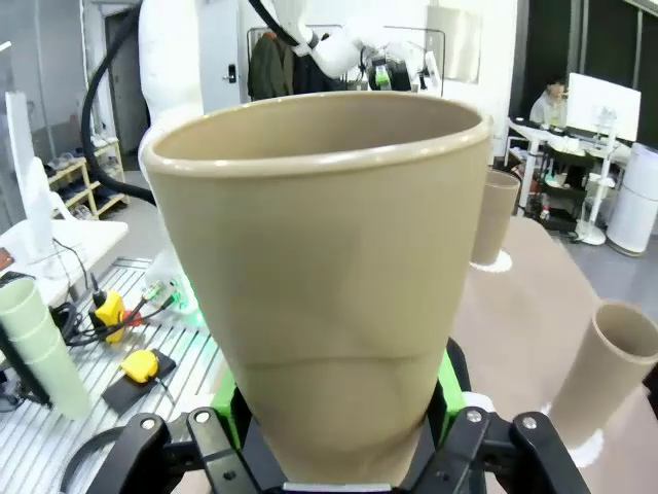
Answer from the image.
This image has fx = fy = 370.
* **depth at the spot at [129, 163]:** 4.198m.
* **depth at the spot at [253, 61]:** 3.399m.
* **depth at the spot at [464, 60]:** 3.363m.
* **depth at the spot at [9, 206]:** 2.125m.
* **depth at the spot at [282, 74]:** 3.323m.
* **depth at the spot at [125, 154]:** 4.428m.
